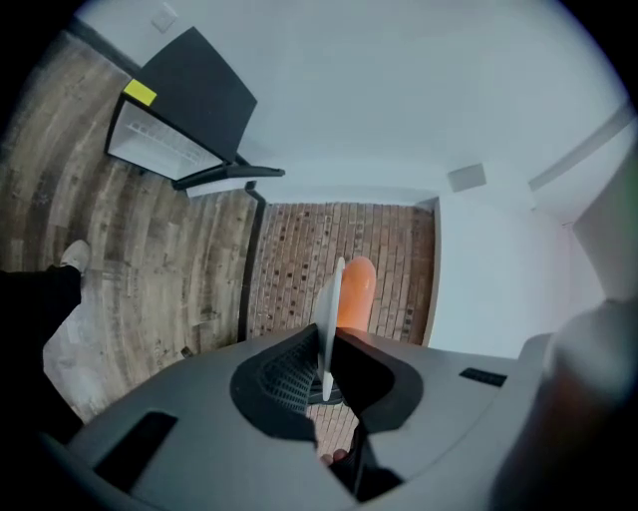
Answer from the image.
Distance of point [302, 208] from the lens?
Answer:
114.2 centimeters
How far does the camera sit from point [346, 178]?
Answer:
86.1 centimeters
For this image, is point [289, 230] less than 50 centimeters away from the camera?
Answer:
no
